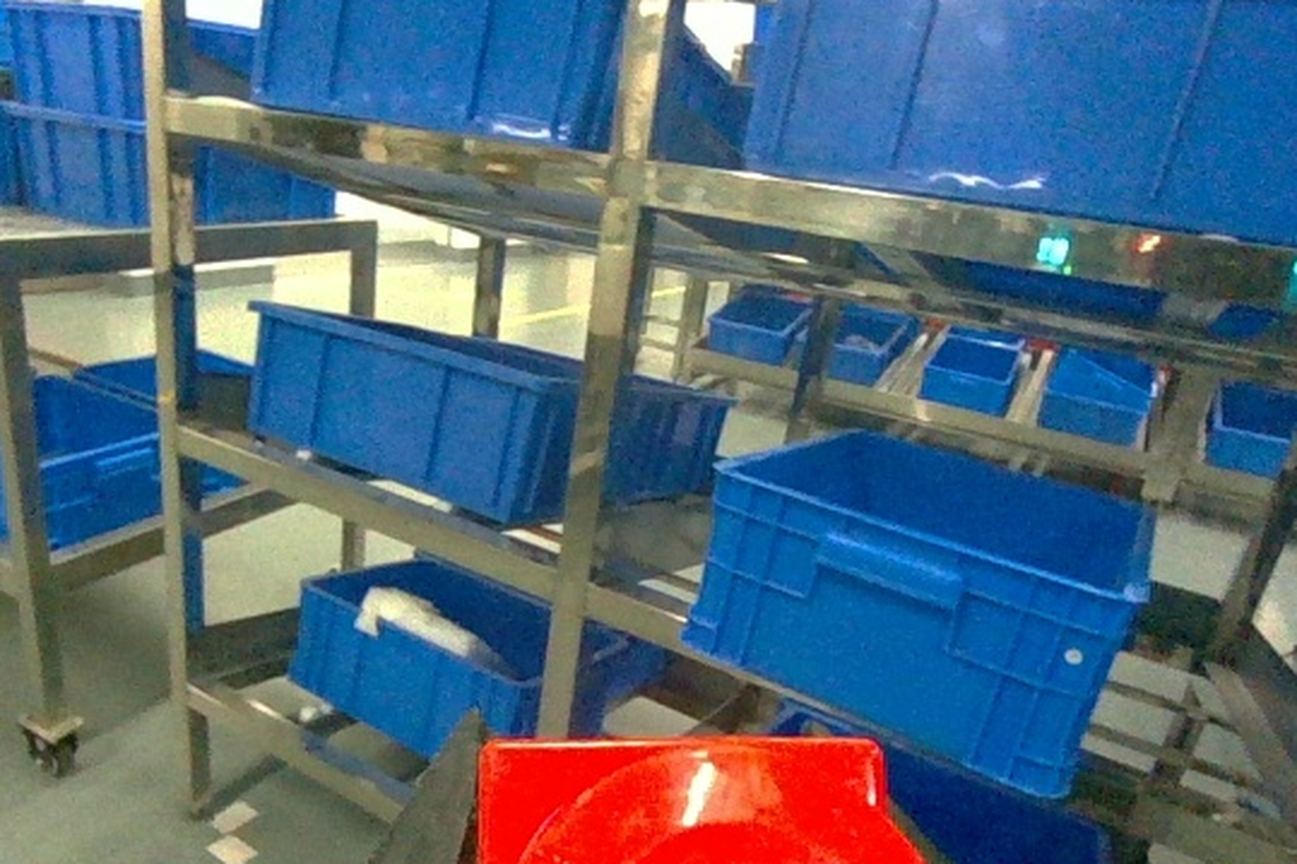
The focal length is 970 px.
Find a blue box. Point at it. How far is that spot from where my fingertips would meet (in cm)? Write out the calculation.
Where the fingertips would meet: pixel (637, 746), depth ≈ 10.1 cm
Blue box: pixel (949, 595), depth ≈ 70.3 cm
Forward = object depth - fingertip depth = 70.3 - 10.1 = 60.2 cm
Right of the fingertips ≈ 28.2 cm
Down from the fingertips ≈ 2.6 cm
Distance = √(forward² + right² + down²) = √(60.2² + 28.2² + 2.6²) = 66.5 cm
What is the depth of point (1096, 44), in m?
0.700
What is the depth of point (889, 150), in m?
0.791
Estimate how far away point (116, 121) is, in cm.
150.3
